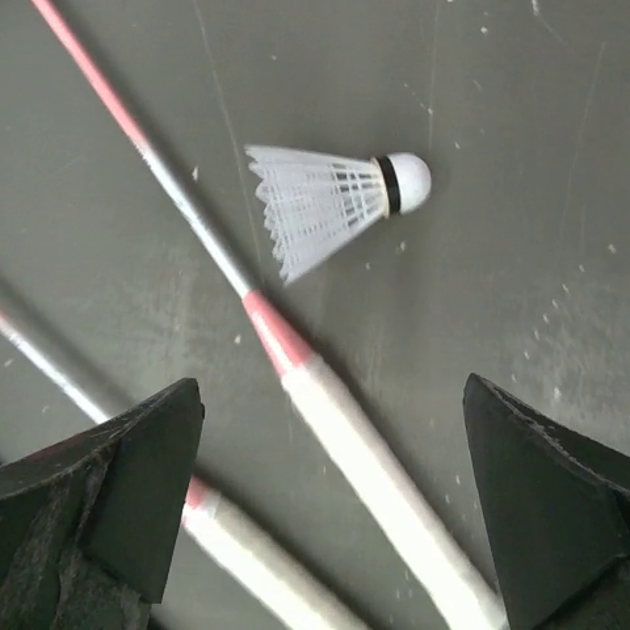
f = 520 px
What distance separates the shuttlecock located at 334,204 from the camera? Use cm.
22.5 cm or so.
